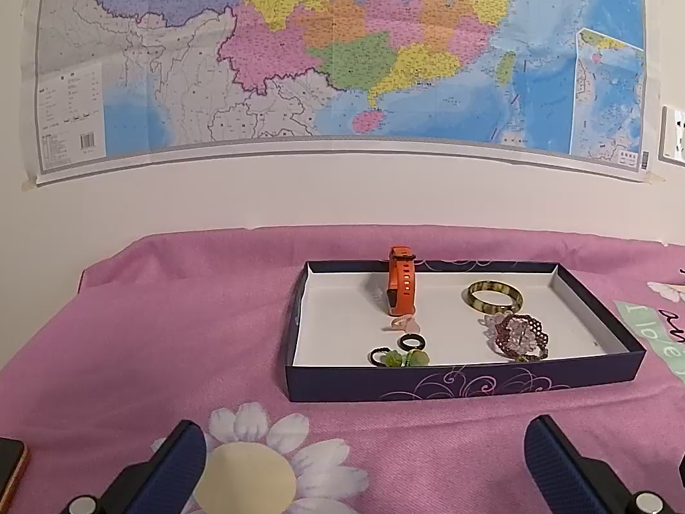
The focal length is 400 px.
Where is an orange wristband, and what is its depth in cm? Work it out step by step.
Position in the image: (401, 261)
Edges: (400, 246), (400, 315)
Size in pixels = 315 - 246 = 69 px
Actual size ≈ 6.4 cm
Depth = focal length * actual size / size in pixels = 400 * 6.4 / 69 = 37.1 cm
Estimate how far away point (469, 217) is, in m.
0.51
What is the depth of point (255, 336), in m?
0.35
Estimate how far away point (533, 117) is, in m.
0.44
